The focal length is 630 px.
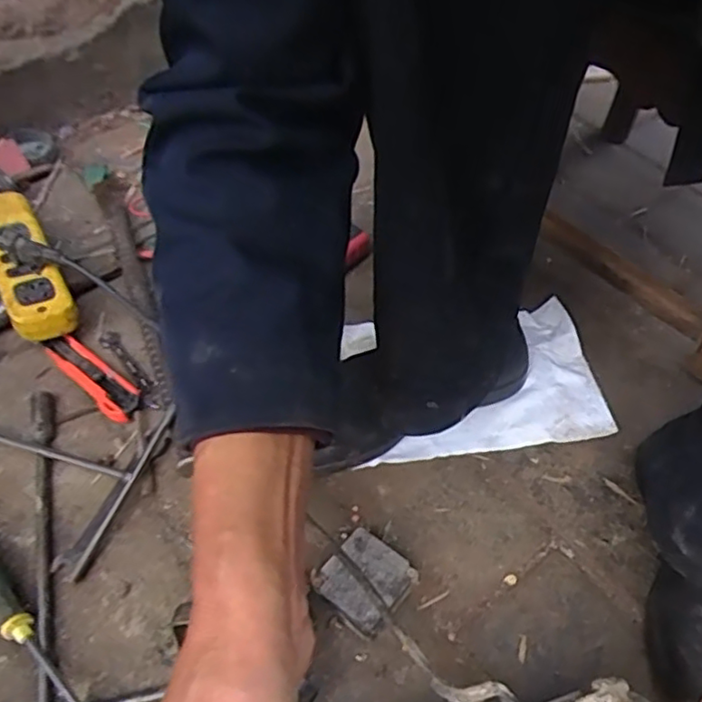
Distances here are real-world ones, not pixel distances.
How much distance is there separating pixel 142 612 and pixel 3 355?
341 millimetres

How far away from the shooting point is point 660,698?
41.0 cm

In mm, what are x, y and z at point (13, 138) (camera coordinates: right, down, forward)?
(-408, -254, 869)

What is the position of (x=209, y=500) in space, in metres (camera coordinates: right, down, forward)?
(-0.059, 0.064, 0.270)

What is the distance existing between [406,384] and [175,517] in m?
0.25

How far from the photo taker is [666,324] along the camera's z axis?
67.0 cm

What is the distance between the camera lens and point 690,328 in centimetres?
62.9

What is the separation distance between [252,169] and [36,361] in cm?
48.2

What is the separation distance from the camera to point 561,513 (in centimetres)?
53.3

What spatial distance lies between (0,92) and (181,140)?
672mm

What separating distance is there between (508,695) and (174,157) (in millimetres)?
324

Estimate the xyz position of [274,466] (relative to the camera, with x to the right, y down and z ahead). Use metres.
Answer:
(-0.034, 0.053, 0.287)

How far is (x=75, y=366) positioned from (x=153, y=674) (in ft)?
1.02

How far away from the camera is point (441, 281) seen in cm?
37.7

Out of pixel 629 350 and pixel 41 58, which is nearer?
pixel 629 350

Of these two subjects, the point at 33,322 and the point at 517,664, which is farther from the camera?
the point at 33,322

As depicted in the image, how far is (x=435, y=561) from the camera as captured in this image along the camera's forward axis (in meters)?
0.51

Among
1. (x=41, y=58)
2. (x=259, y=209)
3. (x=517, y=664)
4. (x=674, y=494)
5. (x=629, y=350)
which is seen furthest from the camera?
(x=41, y=58)

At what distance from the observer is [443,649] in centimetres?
46.1

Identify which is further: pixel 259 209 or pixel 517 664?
pixel 517 664

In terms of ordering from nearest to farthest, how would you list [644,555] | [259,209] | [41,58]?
[259,209], [644,555], [41,58]

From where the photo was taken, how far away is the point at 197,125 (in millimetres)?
309

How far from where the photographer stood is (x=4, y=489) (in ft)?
1.92
